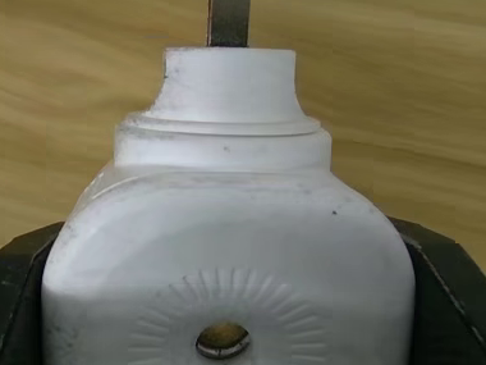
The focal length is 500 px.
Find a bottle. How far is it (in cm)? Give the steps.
Location: (227, 293)
Edge pixels: (68, 219), (386, 219)
Span in the image = 386 - 68 = 318 px
True span ≈ 4.7 cm
Depth = focal length · true span / span in the image = 500 · 4.7 / 318 = 7.4 cm
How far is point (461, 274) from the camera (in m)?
0.070
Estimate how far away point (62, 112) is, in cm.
16.0
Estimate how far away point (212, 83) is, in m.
0.077
